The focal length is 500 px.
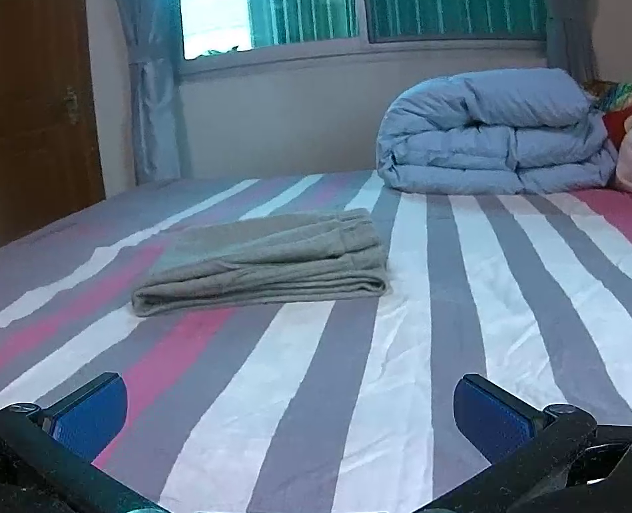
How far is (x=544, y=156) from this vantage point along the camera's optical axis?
99.6cm

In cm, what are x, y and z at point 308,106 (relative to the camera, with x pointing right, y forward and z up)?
(-2.7, 192.6, 59.7)

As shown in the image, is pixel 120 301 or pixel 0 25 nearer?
pixel 120 301

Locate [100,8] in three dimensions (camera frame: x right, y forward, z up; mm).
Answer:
(-964, 1901, 1125)

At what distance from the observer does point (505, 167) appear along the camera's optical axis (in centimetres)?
102.4

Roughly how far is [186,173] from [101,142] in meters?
0.455

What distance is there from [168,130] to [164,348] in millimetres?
1654

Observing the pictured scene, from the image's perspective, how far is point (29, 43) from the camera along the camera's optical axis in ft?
6.505

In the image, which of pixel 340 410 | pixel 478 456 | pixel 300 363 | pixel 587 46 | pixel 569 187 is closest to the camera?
pixel 478 456

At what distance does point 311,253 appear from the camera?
0.554m

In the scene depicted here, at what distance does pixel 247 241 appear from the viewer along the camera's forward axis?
605 millimetres

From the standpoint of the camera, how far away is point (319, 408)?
337 millimetres

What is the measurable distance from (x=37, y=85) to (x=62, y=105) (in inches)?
7.78

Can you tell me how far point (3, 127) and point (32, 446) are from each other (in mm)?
2652

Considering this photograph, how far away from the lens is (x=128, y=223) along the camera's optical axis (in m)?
1.036

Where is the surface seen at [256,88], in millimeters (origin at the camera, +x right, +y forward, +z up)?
(-240, 1939, 686)

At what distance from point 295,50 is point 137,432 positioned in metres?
1.862

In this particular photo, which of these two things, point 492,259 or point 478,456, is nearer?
point 478,456

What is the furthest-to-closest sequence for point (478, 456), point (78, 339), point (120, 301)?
point (120, 301) → point (78, 339) → point (478, 456)

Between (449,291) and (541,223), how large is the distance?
1.045 ft

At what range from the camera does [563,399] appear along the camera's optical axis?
1.044 feet

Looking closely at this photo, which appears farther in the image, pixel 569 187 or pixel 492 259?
pixel 569 187

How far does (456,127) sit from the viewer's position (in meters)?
1.052
